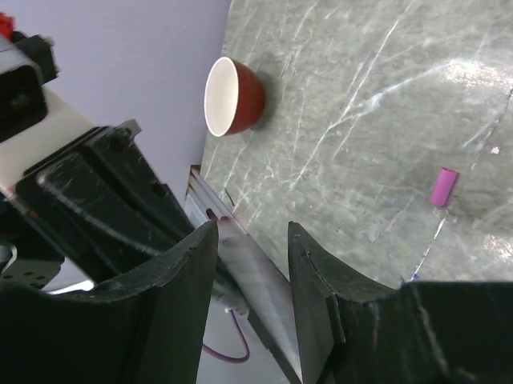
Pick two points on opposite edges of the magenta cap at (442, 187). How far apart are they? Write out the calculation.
Actual size ≈ 3.2 cm
Opposite edges: (436, 205), (450, 169)
Size in pixels = √((450 − 436)² + (205 − 169)²) = 39 px
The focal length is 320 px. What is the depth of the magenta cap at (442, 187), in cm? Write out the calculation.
Depth = focal length × actual size ÷ size in pixels = 320 × 3.2 ÷ 39 = 26.3 cm
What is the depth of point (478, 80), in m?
0.239
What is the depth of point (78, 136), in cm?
17.8
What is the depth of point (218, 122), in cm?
51.3
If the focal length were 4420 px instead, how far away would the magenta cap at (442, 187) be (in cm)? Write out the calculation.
Depth = focal length × actual size ÷ size in pixels = 4420 × 3.2 ÷ 39 = 362.7 cm
